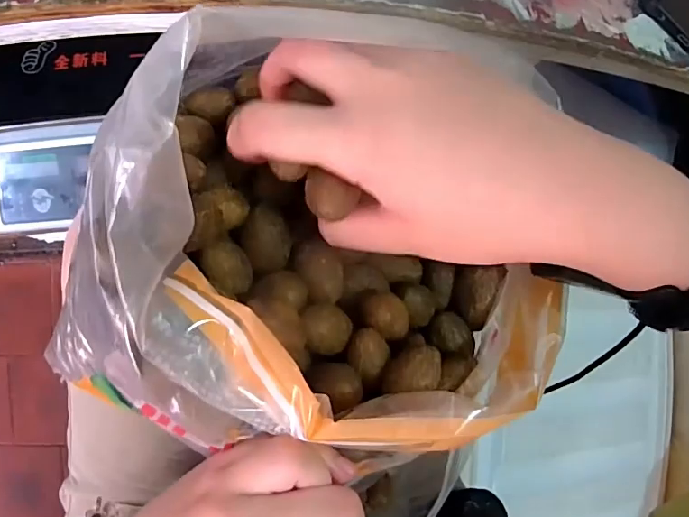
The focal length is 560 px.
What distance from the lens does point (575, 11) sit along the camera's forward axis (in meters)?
0.271

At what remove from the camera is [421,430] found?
198 mm

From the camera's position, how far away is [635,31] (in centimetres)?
28.6

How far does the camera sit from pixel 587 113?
722mm

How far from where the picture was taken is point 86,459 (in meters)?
0.366

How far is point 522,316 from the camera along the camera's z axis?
24.7cm

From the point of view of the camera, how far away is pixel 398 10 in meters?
0.236

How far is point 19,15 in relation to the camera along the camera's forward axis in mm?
189

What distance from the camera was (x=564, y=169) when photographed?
176 millimetres
